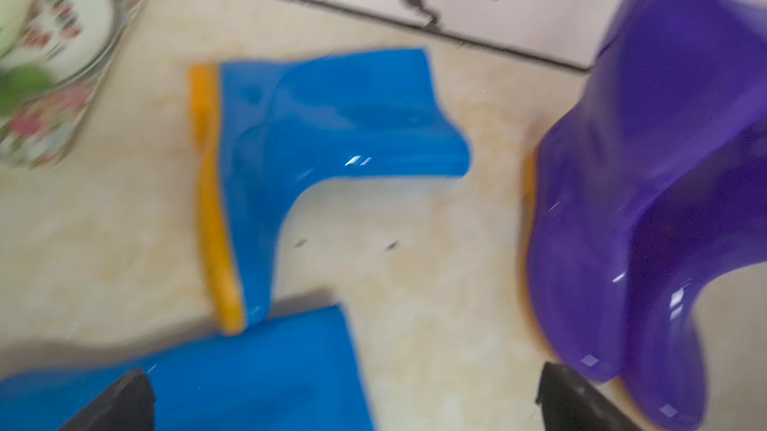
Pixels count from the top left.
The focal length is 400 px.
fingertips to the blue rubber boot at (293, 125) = 0.31 m
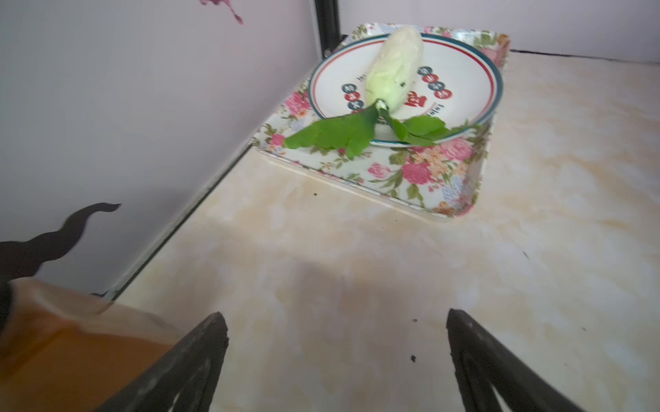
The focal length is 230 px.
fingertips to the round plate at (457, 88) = 0.26 m
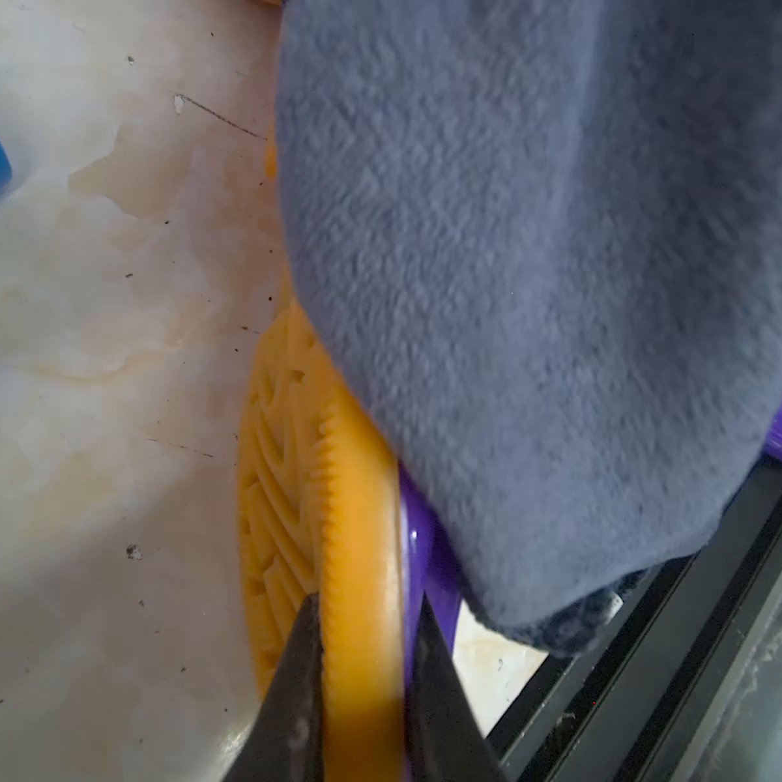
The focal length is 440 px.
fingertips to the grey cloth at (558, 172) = 0.09 m
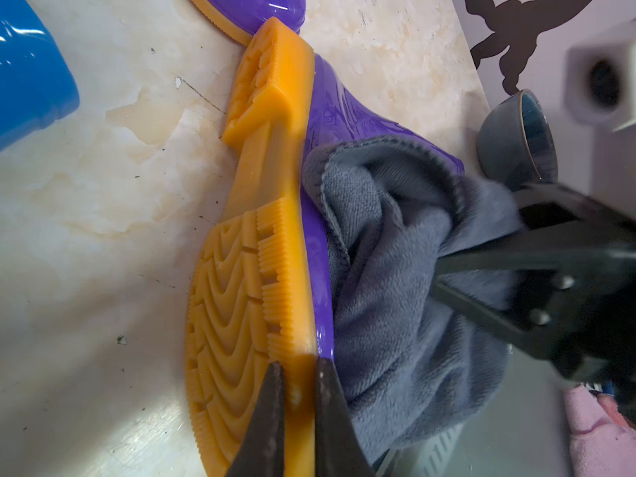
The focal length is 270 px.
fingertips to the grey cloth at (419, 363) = 0.07 m
